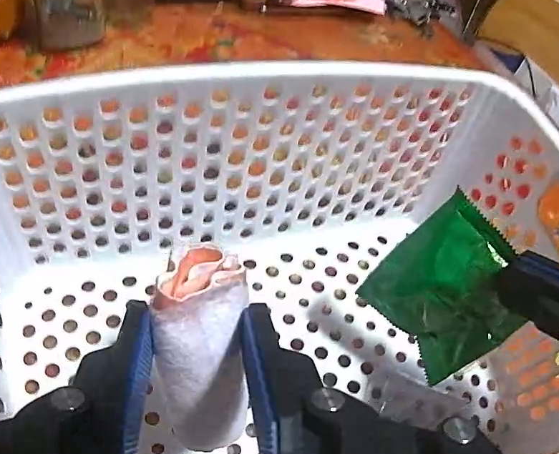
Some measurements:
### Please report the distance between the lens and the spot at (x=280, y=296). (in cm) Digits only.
24.7

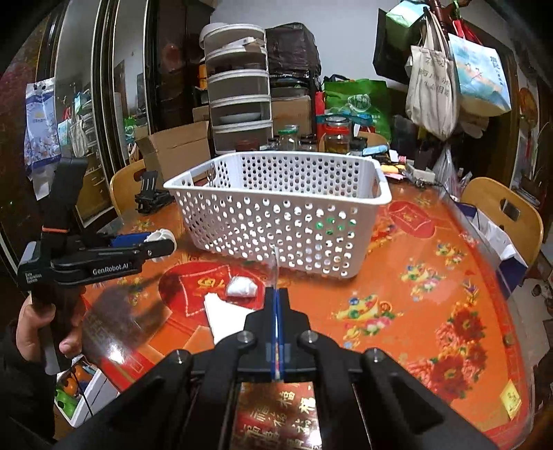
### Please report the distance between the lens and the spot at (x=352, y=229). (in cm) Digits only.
21.3

